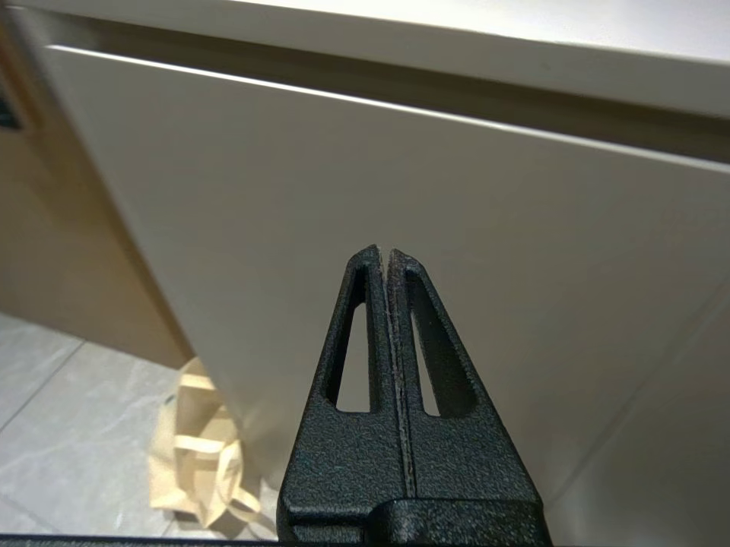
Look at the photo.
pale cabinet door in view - Yes.
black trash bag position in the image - Not in frame.
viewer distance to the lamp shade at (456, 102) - No lamp shade in view.
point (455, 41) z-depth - 27 centimetres.
